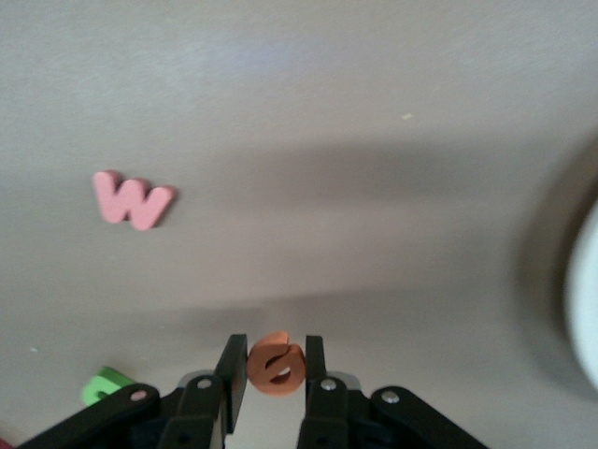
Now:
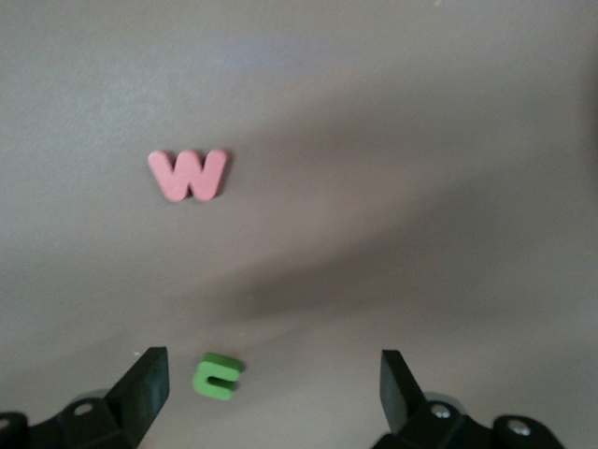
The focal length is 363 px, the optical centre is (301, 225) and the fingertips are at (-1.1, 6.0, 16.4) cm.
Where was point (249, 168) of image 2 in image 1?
[193, 210]
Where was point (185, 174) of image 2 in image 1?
[126, 201]
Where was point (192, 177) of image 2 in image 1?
[132, 205]
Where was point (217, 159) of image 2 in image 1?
[161, 196]
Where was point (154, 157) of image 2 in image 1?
[100, 177]
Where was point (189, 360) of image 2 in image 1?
[86, 370]
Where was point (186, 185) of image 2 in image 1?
[124, 211]
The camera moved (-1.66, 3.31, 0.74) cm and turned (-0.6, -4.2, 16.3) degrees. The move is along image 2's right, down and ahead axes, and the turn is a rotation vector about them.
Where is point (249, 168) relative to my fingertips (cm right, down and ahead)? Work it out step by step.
Match in image 1: (193, 210)
Lens distortion: small
Corrected for the turn = (193, 210) rotated by (0.6, 4.2, -16.3) degrees = (221, 233)
Parallax in y = 233 − 168 = 65 px
Pixels from centre = 233 − 225 = 8 px
Depth = (focal length × move down − pixels from centre × move ahead) ÷ parallax = (363 × 3.31 − 8 × 0.74) ÷ 65 = (1201.53 − 5.92) ÷ 65 = 1195.61 ÷ 65 = 18.4 cm
Right of the camera = (x − centre x) × depth ÷ focal length = (249 − 301) × 18.4 ÷ 363 = -2.6 cm
Down from the camera = (y − centre y) × depth ÷ focal length = (168 − 225) × 18.4 ÷ 363 = -2.9 cm
Offset = (right, down, depth) − fingertips = (-2.6, -2.9, 18.4) − (-1.1, 6.0, 16.4) = (-1.5, -8.9, 2.0) cm
Is that point where the fingertips would close? no
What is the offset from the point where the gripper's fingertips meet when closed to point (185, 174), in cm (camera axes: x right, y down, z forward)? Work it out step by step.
Match in image 1: (126, 201)
Lens distortion: small
Corrected for the turn = (126, 201) rotated by (0.6, 4.2, -16.3) degrees = (157, 243)
Parallax in y = 243 − 174 = 69 px
Pixels from centre = 243 − 225 = 18 px
Depth = (focal length × move down − pixels from centre × move ahead) ÷ parallax = (363 × 3.31 − 18 × 0.74) ÷ 69 = (1201.53 − 13.32) ÷ 69 = 1188.21 ÷ 69 = 17.2 cm
Right of the camera = (x − centre x) × depth ÷ focal length = (185 − 301) × 17.2 ÷ 363 = -5.5 cm
Down from the camera = (y − centre y) × depth ÷ focal length = (174 − 225) × 17.2 ÷ 363 = -2.4 cm
Offset = (right, down, depth) − fingertips = (-5.5, -2.4, 17.2) − (-1.1, 6.0, 16.4) = (-4.4, -8.4, 0.8) cm
Is that point where the fingertips would close? no
